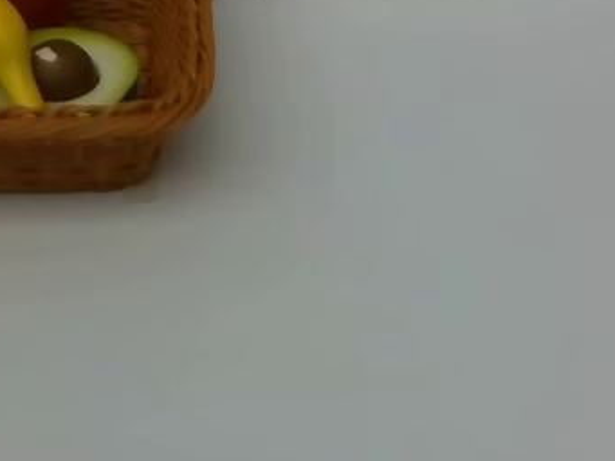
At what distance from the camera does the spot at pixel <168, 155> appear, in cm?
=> 53.0 centimeters.
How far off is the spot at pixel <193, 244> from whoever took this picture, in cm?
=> 48.7 centimeters.
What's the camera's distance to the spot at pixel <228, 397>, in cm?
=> 42.6 centimeters.
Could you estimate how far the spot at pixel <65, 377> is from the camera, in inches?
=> 16.8 inches.
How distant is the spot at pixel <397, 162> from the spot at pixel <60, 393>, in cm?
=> 20.6 centimeters.
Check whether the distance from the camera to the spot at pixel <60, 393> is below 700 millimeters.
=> Yes.
